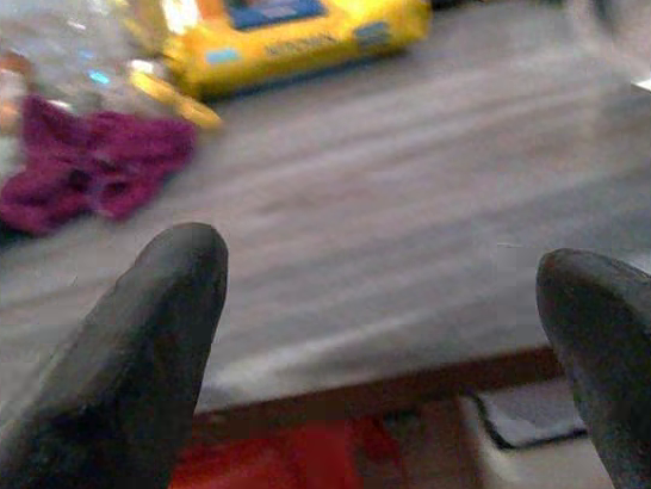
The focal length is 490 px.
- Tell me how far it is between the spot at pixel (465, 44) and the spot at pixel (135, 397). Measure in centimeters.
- ~41.9 centimeters
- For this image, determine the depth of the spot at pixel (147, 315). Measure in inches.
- ~2.7 inches
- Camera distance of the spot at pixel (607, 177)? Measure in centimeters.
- ~20.3 centimeters
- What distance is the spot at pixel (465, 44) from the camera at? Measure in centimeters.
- ~40.6 centimeters
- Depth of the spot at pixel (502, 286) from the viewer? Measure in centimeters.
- ~16.7 centimeters
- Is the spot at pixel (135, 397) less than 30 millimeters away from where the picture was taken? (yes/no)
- no
